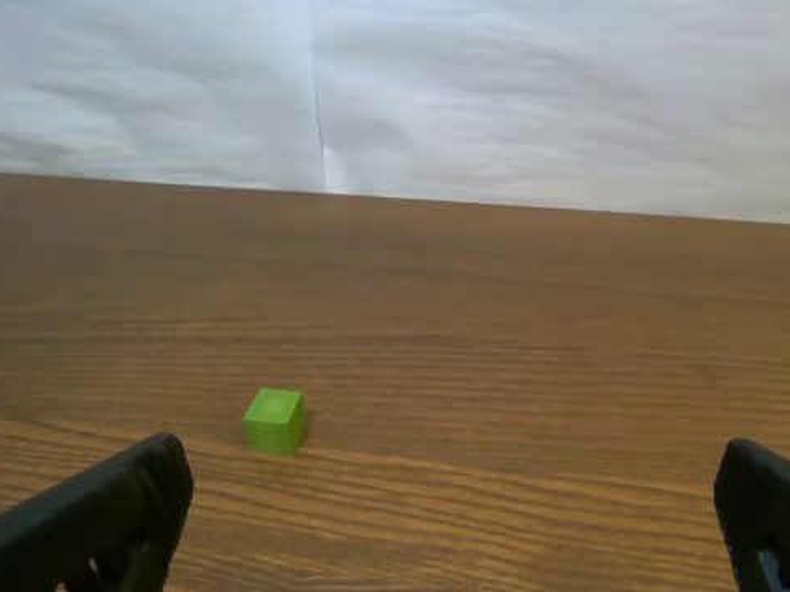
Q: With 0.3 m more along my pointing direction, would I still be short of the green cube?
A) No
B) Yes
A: A
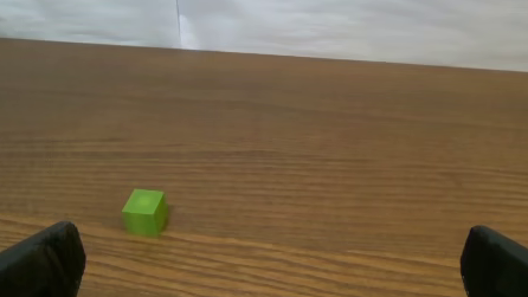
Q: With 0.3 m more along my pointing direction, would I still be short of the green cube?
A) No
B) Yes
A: A
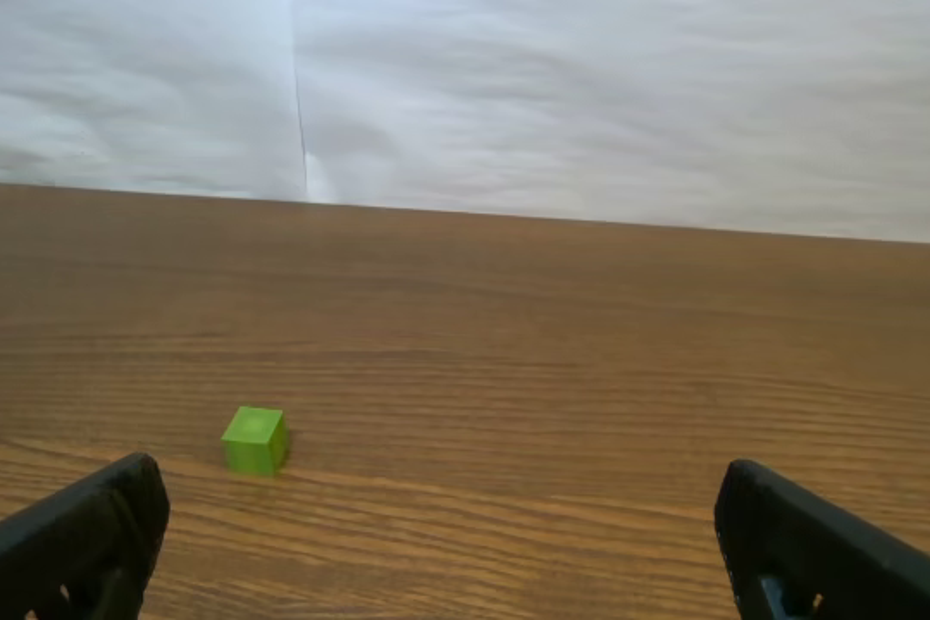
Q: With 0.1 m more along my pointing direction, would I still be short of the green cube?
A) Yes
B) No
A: A
